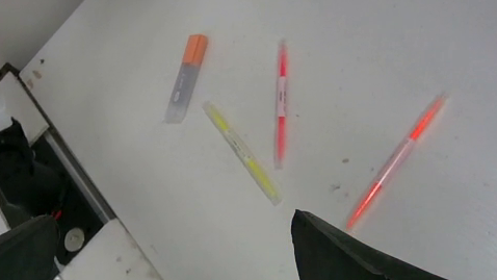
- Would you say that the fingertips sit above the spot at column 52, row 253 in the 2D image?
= yes
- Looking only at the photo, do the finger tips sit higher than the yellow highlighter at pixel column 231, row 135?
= no
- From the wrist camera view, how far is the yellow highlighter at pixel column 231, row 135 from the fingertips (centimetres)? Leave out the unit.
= 30.0
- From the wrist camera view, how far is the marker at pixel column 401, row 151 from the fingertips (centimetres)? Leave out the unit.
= 27.6
